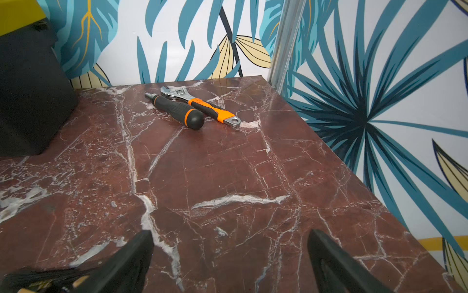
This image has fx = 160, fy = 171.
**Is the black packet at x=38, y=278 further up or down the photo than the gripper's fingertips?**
down

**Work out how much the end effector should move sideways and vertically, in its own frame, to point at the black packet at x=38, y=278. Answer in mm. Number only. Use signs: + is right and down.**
(-169, 75)

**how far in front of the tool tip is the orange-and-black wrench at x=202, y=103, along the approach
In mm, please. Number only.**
273

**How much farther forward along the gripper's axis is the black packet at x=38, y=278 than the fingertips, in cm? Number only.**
1.6

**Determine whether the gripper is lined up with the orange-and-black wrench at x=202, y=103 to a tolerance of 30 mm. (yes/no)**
no

